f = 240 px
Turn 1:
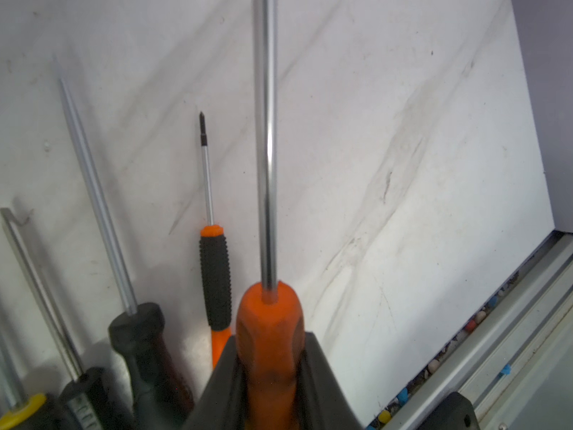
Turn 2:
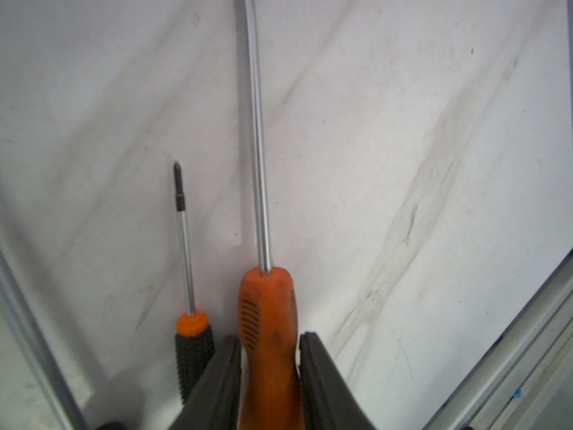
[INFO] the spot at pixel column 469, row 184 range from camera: 15.4 centimetres
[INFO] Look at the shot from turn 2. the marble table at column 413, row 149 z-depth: 12.9 centimetres
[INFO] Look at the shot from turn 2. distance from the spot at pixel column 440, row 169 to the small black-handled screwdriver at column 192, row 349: 14.8 centimetres
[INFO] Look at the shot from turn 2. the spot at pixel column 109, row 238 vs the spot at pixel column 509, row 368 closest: the spot at pixel column 109, row 238
